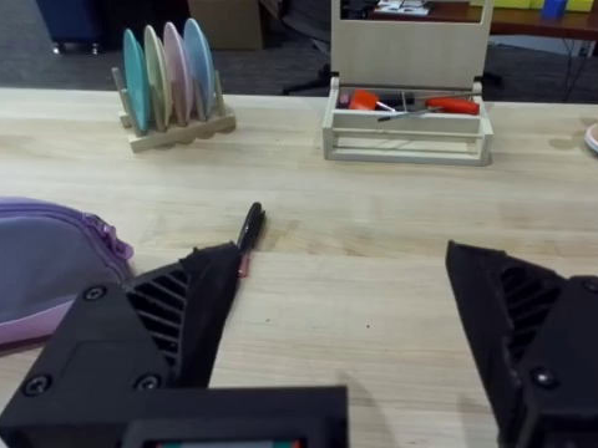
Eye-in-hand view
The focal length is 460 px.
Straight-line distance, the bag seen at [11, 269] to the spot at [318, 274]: 218mm.
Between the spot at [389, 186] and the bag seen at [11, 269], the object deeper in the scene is the spot at [389, 186].
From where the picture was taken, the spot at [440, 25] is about 505mm away.
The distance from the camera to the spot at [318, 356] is 327mm.
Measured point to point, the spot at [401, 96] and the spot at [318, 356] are 351mm apart.
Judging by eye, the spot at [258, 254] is 410mm from the camera.
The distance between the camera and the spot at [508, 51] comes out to 2964mm.
